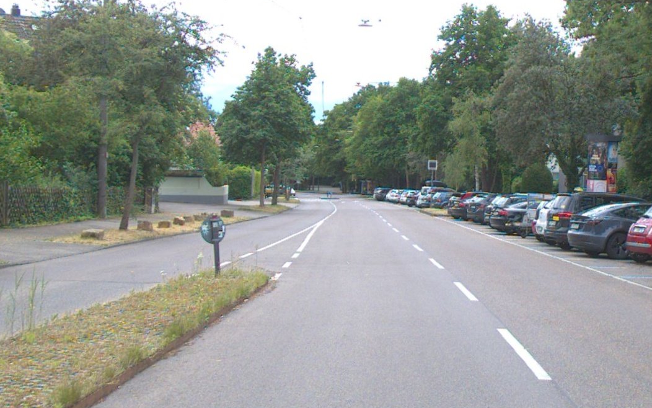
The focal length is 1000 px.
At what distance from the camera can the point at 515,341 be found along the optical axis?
10.1 metres

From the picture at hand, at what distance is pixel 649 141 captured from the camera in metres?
49.8

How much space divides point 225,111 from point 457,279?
2192 inches

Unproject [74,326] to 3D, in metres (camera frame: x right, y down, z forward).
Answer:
(-2.51, 1.17, 10.44)

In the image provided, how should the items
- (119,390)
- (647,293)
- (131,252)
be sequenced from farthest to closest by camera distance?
(131,252) > (647,293) > (119,390)

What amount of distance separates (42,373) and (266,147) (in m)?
57.4

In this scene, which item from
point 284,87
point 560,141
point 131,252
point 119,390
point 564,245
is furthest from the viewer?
point 284,87

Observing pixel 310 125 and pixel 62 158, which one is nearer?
pixel 62 158

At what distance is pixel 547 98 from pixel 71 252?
31.7m

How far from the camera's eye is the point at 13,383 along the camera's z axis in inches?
290

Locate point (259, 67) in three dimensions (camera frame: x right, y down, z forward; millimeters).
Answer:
(-4134, -8151, 63320)

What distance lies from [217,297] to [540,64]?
127 feet

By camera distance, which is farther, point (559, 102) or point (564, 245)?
point (559, 102)

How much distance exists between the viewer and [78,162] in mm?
38262

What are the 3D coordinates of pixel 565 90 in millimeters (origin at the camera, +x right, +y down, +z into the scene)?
(11428, -5160, 46878)

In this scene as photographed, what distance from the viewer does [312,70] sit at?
72825 mm

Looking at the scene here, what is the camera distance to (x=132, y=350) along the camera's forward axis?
354 inches

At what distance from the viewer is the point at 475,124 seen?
64639 mm

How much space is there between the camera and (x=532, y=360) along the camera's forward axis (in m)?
8.99

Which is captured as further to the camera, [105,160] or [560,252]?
[105,160]

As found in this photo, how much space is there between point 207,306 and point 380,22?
26605mm

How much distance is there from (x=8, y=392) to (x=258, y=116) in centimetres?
5484

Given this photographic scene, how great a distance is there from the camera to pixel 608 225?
81.5 feet
